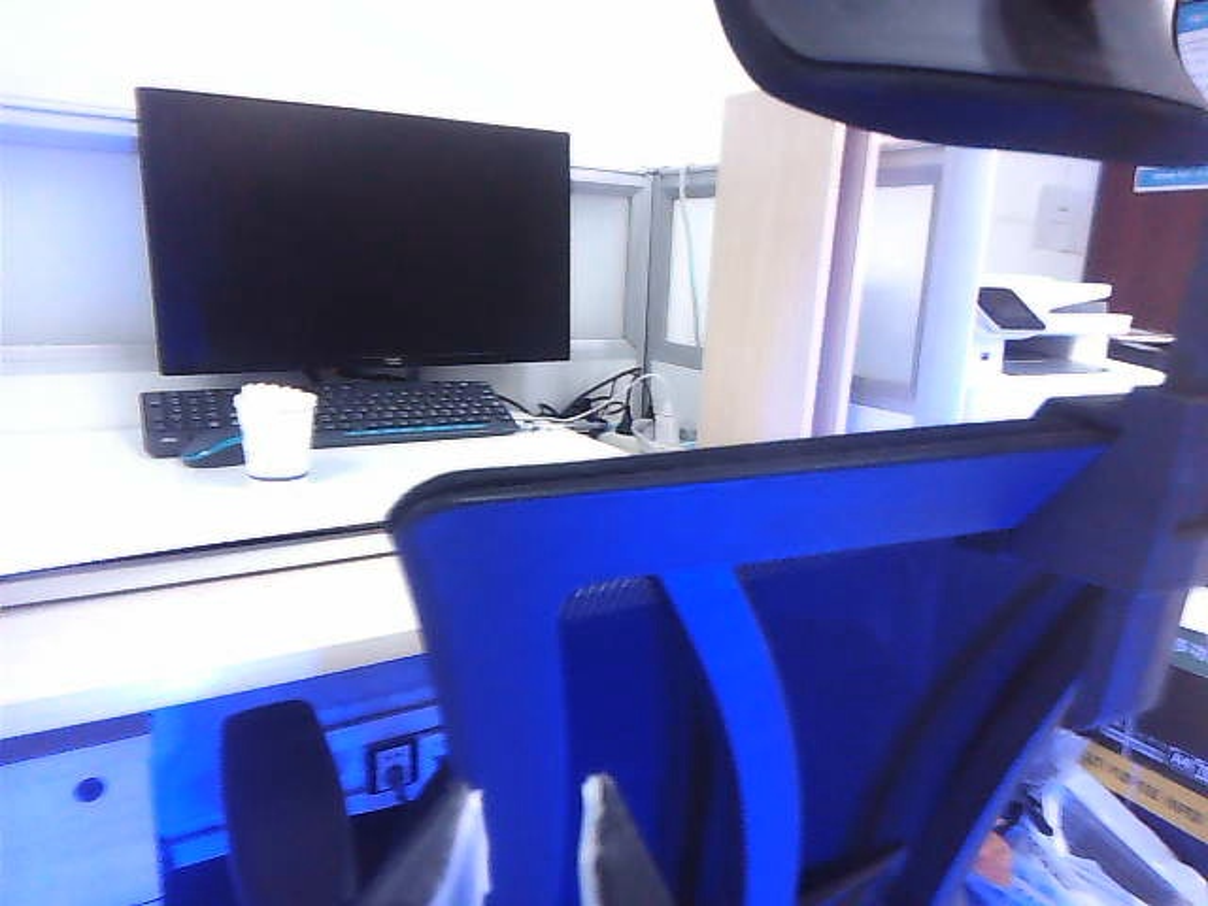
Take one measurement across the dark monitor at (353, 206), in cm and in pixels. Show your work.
Physical span ≈ 32.0 cm
Edge pixels: (353, 110), (353, 365)
Span in pixels = 365 - 110 = 255 px
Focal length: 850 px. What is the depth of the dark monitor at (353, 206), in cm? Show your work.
Depth = focal length * physical span / span in pixels = 850 * 32.0 / 255 = 106.7 cm
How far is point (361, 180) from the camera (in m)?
1.094
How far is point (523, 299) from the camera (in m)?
1.225
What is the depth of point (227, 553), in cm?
81.0
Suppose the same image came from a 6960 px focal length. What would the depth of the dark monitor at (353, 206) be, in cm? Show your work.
Depth = focal length * physical span / span in pixels = 6960 * 32.0 / 255 = 873.4 cm
